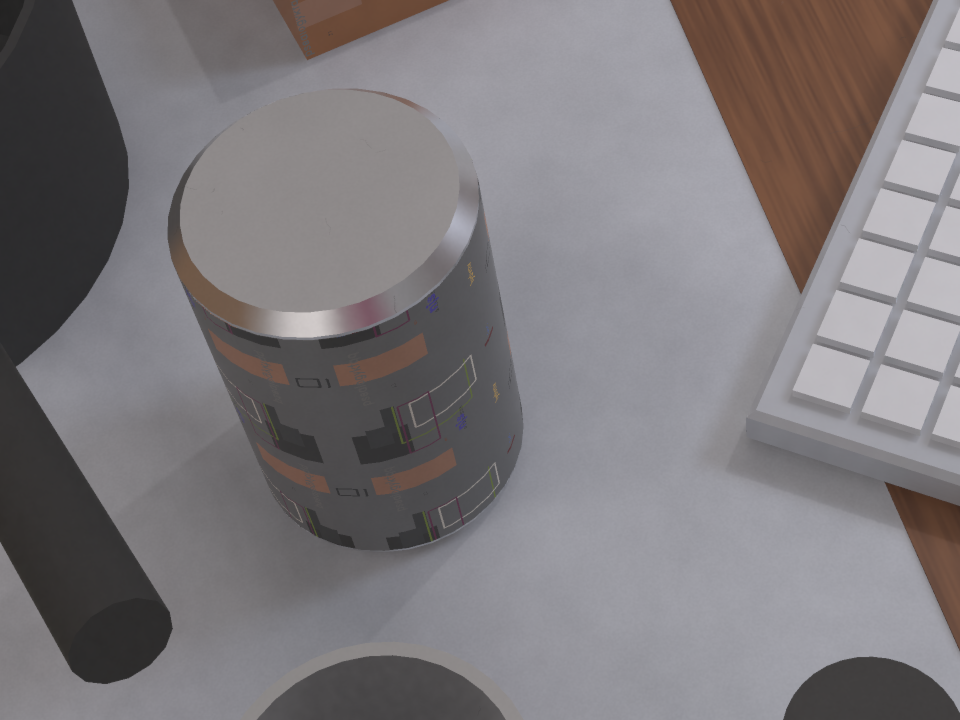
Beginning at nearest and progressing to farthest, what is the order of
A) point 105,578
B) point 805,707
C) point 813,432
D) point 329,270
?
point 805,707 → point 105,578 → point 329,270 → point 813,432

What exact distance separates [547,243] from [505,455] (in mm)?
85

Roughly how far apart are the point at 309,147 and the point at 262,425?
7.1 centimetres

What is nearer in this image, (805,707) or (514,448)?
(805,707)

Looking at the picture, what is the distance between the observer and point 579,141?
57.6cm

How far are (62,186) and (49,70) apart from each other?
0.118 feet

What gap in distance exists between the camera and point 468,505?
19.44 inches

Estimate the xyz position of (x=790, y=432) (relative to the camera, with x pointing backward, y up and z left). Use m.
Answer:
(-0.495, -0.019, -0.083)

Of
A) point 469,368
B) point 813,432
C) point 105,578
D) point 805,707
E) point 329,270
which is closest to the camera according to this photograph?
point 805,707

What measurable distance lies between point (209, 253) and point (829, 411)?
0.568ft

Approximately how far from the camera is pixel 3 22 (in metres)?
0.621

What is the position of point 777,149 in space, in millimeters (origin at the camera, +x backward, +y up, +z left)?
(-564, 64, -90)

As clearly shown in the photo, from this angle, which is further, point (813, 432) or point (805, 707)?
point (813, 432)

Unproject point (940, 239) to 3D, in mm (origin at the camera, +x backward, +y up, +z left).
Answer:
(-517, 33, -128)

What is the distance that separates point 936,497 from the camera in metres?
0.489

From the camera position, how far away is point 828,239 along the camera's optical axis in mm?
527

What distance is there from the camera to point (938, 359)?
49.5cm

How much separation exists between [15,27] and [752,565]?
0.242 meters

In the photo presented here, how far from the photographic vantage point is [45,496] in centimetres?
38.5

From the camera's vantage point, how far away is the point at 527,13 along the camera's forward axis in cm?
60.9

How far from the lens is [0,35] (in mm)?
627

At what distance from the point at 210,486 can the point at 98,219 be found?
95 millimetres

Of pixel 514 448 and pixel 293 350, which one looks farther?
pixel 514 448
